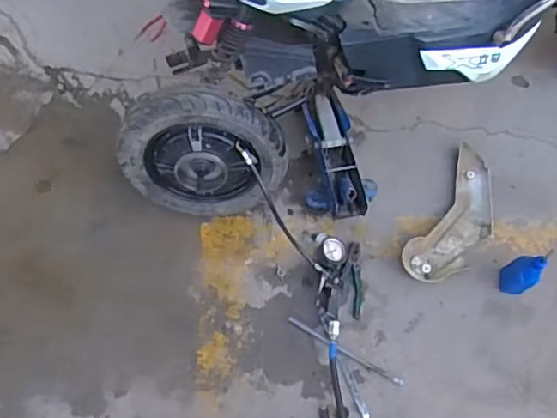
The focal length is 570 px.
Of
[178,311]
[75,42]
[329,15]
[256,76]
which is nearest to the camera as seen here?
[329,15]

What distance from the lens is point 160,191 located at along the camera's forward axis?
139.5 cm

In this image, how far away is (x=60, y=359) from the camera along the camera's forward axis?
1.376 metres

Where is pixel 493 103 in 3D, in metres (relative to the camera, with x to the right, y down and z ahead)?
(0.613, -0.301, 1.640)

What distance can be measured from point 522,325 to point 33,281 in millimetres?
1200

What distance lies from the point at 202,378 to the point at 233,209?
0.416m

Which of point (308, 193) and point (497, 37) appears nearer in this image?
point (497, 37)

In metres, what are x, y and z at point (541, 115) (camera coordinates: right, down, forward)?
(0.745, -0.265, 1.631)

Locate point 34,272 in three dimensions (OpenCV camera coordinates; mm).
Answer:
(-613, 160, 1434)

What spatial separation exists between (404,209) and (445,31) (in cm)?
48.5

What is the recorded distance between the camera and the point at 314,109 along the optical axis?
1467mm

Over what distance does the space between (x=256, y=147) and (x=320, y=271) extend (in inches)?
14.00

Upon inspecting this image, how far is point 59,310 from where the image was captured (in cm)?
141.3

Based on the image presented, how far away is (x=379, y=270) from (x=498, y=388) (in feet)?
1.241

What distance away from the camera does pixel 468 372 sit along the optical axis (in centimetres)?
136.6

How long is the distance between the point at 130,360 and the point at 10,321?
1.023ft

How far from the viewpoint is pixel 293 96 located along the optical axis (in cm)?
139.5

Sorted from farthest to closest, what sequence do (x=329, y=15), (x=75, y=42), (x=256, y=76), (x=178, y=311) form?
(x=75, y=42) > (x=178, y=311) > (x=256, y=76) > (x=329, y=15)

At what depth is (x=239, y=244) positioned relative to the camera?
1.456m

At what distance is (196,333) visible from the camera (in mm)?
1390

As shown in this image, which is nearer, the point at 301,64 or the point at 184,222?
the point at 301,64

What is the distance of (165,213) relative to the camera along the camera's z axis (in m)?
1.463
